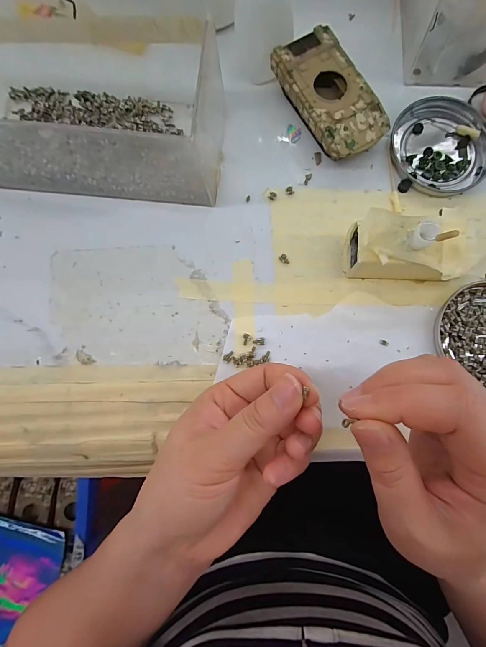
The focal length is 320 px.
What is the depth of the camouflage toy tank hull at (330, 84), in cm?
24.1
